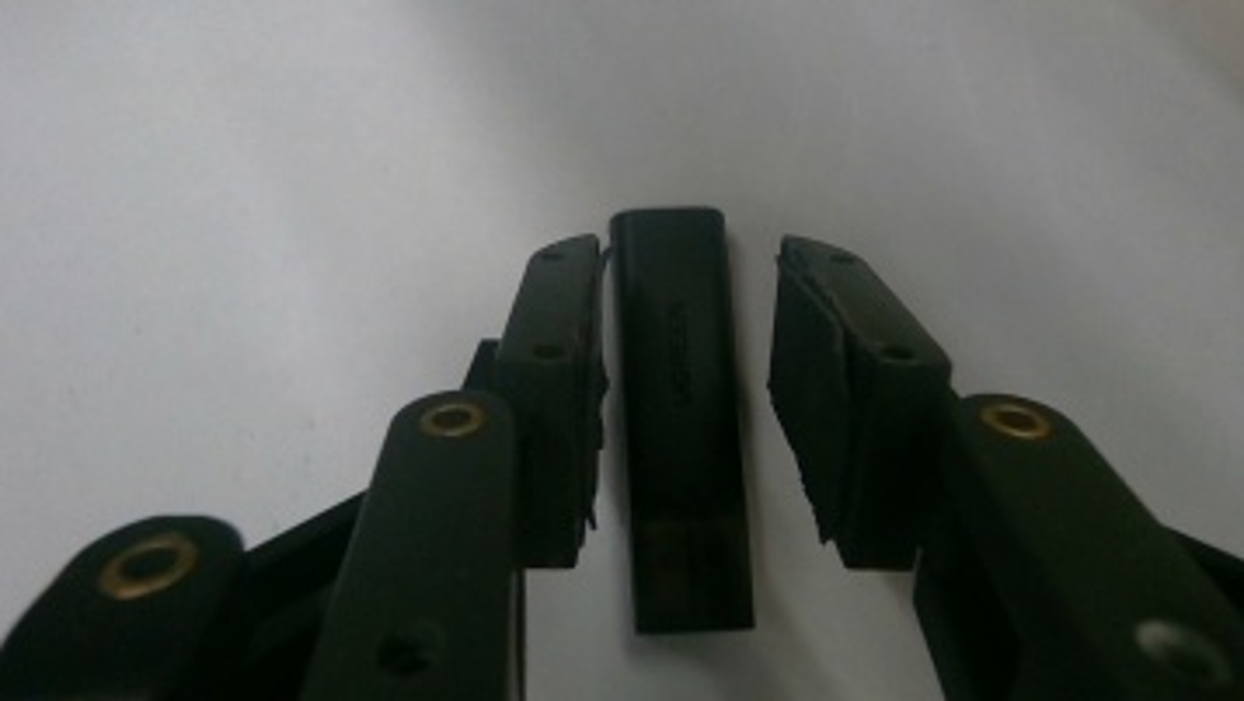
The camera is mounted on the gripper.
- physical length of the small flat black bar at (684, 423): 2.2 inches
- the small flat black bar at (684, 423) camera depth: 4.2 inches
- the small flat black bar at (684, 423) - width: 0.6 inches
